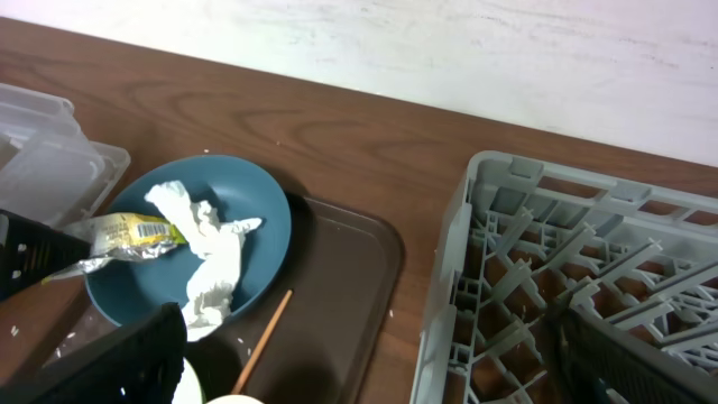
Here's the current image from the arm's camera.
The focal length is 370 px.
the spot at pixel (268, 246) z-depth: 15 inches
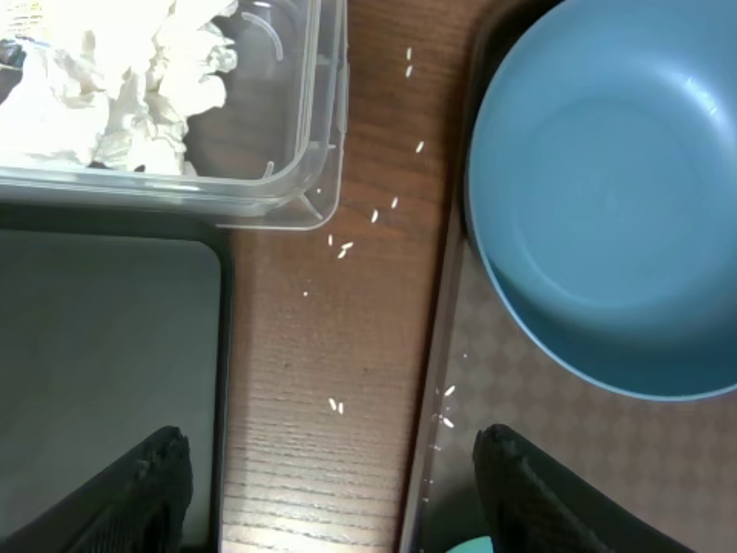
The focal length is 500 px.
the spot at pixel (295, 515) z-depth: 10 inches
